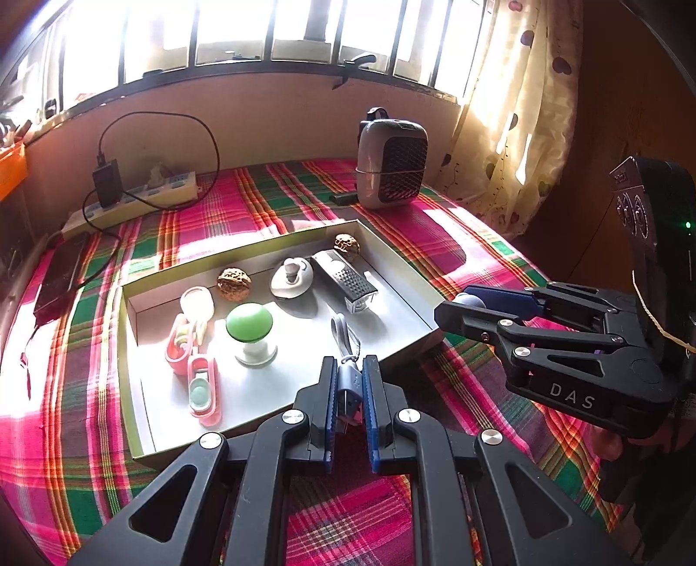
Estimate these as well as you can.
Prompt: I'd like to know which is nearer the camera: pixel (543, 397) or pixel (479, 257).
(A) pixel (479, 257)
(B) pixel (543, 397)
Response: B

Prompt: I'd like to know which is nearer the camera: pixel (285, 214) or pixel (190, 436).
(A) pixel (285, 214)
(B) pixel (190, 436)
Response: B

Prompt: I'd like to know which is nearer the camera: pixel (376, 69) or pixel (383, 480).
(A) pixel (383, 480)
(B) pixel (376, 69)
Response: A

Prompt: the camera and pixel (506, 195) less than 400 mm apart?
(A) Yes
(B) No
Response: B

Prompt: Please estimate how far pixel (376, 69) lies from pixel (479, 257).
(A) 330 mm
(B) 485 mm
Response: B

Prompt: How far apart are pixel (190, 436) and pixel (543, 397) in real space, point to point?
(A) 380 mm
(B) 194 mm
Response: B

